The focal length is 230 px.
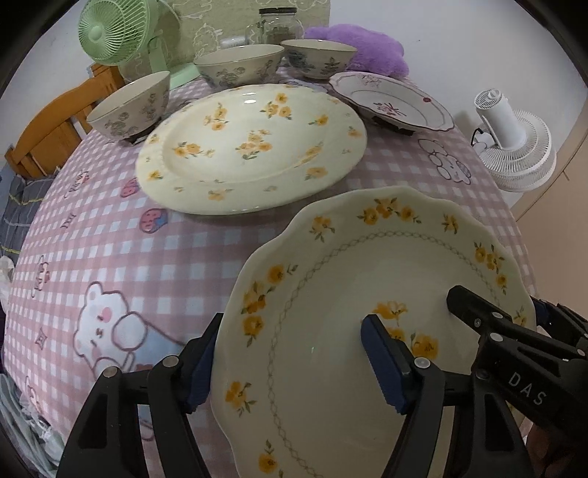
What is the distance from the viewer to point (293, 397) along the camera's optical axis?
99mm

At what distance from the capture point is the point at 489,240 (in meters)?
0.119

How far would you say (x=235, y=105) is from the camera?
0.680 ft

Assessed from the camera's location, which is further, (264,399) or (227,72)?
(227,72)

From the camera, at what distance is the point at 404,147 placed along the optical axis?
21.0cm

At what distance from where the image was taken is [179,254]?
0.146 m

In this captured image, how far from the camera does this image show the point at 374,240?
0.136 metres

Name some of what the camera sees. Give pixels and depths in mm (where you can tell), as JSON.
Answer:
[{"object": "green fan", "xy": [110, 31]}, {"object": "red-patterned plate", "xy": [393, 100], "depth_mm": 260}, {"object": "big round yellow-flowered plate", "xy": [254, 146], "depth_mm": 190}, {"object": "wooden chair", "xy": [51, 128]}, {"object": "purple plush", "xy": [367, 48]}, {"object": "cream scalloped plate", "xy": [349, 367], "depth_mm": 111}]

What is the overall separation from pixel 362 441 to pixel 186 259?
0.162 m

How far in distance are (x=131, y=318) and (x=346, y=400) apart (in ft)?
0.487

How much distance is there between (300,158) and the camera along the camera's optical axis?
0.175 meters

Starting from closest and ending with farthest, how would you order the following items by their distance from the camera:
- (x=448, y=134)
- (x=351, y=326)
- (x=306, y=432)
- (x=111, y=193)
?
1. (x=306, y=432)
2. (x=351, y=326)
3. (x=111, y=193)
4. (x=448, y=134)

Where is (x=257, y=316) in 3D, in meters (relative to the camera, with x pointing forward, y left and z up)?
(0.102, 0.018, -0.028)

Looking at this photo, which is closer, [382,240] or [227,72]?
[382,240]

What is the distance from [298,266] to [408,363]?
0.072 m

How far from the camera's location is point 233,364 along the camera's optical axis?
0.283 feet

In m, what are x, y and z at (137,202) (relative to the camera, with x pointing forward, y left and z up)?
(0.169, 0.148, 0.051)

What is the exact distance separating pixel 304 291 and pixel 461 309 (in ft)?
0.326
